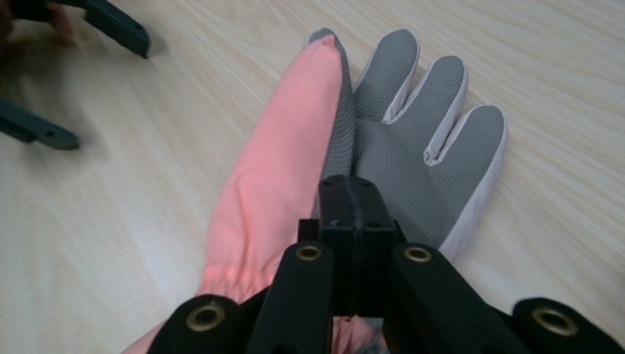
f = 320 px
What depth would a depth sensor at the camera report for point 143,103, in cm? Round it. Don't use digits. twenty-one centimetres
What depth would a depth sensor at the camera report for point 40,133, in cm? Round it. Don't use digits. seventeen centimetres
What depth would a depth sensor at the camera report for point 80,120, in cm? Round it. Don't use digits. twenty-one centimetres
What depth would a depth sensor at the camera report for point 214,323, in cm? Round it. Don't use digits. five centimetres
